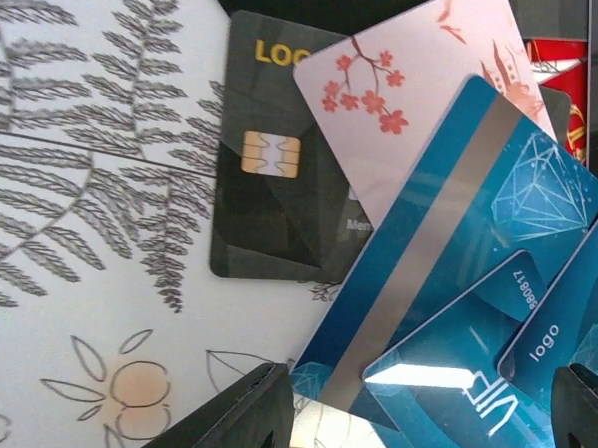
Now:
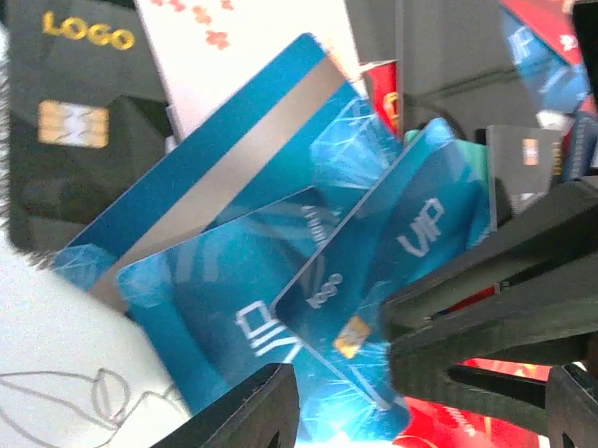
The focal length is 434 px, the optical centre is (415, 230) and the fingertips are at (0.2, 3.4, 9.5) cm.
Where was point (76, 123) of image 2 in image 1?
[272, 153]
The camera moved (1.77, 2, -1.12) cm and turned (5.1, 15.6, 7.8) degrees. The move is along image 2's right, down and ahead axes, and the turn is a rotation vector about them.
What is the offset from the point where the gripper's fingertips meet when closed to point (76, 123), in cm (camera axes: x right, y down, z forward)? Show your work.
Match in image 1: (272, 153)
Lens distortion: small
Without the rotation = (272, 153) rotated by (-5.1, -15.6, -7.8) degrees = (119, 216)
Parallax in y = 216 - 123 = 93 px
Pixels from centre = 216 - 230 = -14 px
Depth = (focal length * move down - pixels from centre * move ahead) / parallax = (434 * 2 - (-14) * (-1.12)) / 93 = (868 - 15.68) / 93 = 852.32 / 93 = 9.2 cm
Right of the camera ~ -7.3 cm
Down from the camera ~ -2.3 cm
From the fingertips = (right, down, depth) - fingertips = (-7.3, -2.3, 9.2) - (0.2, 3.4, 9.5) = (-7.5, -5.7, -0.3) cm
Would the fingertips close on that exact spot? no
